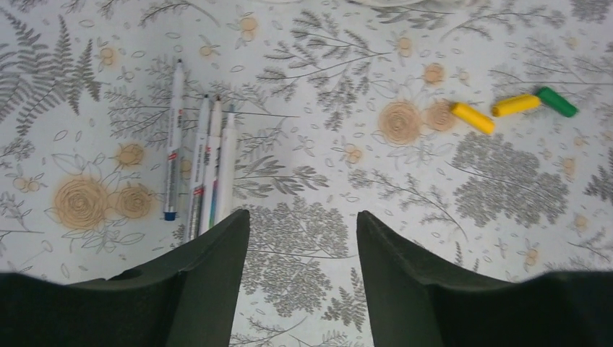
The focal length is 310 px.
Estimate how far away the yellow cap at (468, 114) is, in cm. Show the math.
True size ≈ 4.3 cm
Endpoints: (454, 105), (493, 129)
Apparent size = √((493 − 454)² + (129 − 105)²) = 46 px
Distance = focal length × true size / apparent size = 310 × 4.3 / 46 = 29.0 cm
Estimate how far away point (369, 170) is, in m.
0.280
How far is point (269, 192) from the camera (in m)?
0.271
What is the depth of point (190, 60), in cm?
25.8
